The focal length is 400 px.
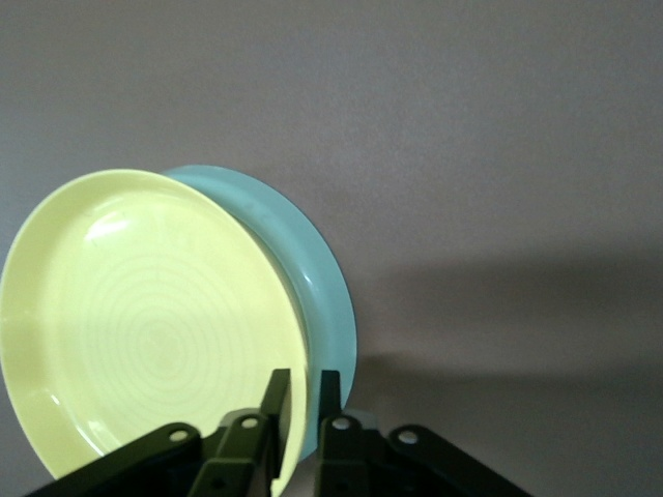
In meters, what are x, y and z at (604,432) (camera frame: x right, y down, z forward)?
(0.115, 0.078, 0.169)

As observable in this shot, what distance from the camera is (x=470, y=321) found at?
184 millimetres

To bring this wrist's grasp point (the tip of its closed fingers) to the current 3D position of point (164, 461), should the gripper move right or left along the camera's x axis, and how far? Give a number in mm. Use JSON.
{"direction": "left", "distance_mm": 32}

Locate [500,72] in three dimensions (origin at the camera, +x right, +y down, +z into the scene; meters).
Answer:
(0.071, -0.076, 0.170)

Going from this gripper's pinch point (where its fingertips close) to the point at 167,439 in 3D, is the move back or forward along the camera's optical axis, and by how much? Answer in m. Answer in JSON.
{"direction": "back", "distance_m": 0.056}

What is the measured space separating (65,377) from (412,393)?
0.706 ft

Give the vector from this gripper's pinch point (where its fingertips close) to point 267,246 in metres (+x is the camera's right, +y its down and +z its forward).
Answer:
(-0.021, -0.061, 0.028)

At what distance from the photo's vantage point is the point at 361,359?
20.3 cm

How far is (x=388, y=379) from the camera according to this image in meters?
0.20

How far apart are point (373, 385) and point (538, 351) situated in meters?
0.08

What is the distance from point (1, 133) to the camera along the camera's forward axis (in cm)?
27.2

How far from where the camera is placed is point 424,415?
0.642ft

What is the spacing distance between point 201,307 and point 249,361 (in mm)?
40

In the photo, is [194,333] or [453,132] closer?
[453,132]

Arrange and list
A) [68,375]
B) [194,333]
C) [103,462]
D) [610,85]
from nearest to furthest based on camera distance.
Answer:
[103,462], [610,85], [194,333], [68,375]

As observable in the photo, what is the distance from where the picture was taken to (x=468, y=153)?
0.18 meters

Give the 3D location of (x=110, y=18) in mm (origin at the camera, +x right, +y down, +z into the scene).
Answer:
(-132, -137, 234)

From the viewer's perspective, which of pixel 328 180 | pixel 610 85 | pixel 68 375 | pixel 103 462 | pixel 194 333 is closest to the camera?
pixel 103 462

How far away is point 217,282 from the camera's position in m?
0.21

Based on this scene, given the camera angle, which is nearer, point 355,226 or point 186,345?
point 355,226

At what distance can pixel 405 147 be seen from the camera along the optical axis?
0.612ft

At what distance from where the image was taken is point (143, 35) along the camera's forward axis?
0.23 meters

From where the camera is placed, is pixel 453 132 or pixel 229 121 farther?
pixel 229 121

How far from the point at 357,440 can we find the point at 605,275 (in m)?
0.13

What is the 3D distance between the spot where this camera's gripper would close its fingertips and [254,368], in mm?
54

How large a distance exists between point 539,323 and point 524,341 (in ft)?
0.03

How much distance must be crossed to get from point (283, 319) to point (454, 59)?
14.4 cm
